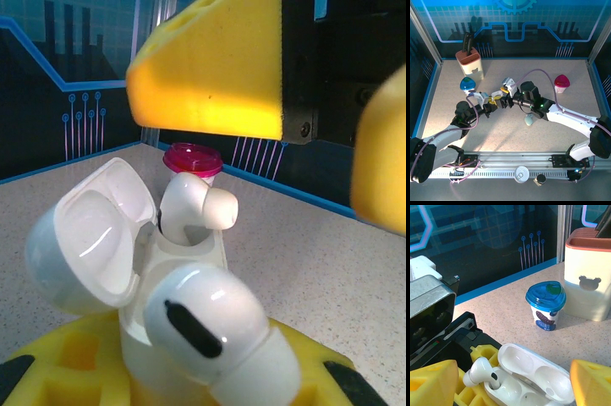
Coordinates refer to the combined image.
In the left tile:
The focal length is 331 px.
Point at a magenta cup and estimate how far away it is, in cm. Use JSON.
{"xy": [193, 158], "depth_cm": 49.8}
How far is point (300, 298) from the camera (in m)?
0.417
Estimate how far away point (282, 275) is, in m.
0.457
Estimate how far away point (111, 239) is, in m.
0.069
